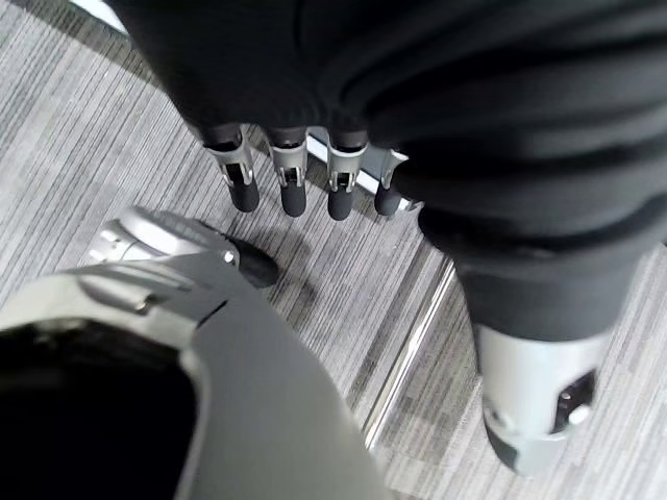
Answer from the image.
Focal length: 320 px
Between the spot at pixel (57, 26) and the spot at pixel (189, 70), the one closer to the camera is the spot at pixel (189, 70).
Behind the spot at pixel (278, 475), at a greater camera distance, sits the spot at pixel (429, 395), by 65 cm.
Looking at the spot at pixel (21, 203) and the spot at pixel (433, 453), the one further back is the spot at pixel (433, 453).
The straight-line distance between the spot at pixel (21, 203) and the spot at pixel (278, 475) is 64 cm.
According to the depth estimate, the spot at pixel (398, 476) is 77 cm from the camera.
